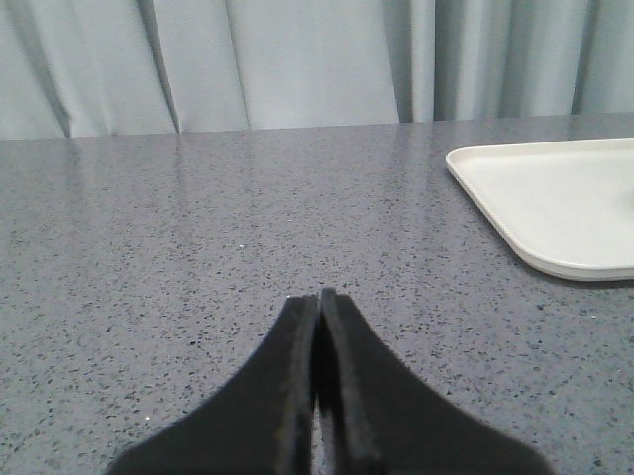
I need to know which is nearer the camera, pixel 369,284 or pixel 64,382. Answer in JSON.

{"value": "pixel 64,382"}

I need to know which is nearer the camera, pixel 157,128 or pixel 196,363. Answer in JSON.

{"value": "pixel 196,363"}

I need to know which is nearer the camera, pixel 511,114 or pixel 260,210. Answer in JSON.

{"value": "pixel 260,210"}

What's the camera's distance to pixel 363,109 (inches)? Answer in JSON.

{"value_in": 23.2}

